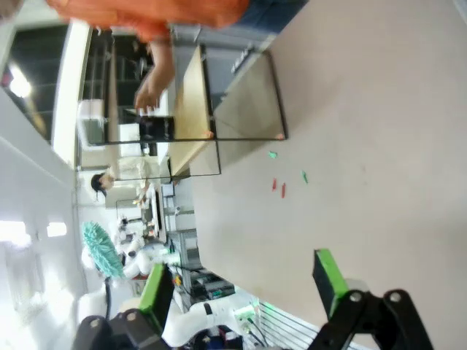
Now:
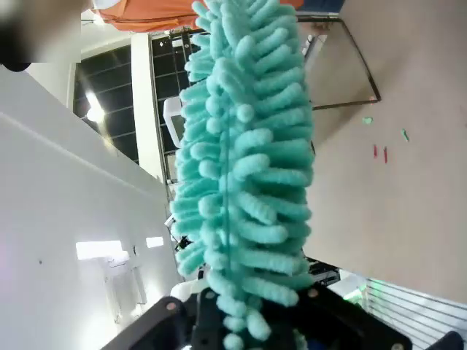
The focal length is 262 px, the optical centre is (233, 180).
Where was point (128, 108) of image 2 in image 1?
[55, 84]
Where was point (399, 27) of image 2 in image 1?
[323, 76]
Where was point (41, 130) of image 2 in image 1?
out of view
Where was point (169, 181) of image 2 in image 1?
[79, 167]
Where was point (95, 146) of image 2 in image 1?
[13, 121]
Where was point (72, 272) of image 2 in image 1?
out of view
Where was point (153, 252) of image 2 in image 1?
[55, 240]
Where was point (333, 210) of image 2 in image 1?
[229, 229]
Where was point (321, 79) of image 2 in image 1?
[238, 104]
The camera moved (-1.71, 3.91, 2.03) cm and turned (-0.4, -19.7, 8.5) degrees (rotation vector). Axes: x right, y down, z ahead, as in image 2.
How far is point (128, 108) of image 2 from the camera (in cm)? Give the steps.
Same point in image 1: (55, 84)
Lens distortion: too large to triangulate
Estimated depth ≈ 568.2 cm
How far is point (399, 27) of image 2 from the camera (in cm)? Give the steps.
Same point in image 1: (323, 76)
Lens distortion: too large to triangulate
Estimated depth ≈ 30.7 cm
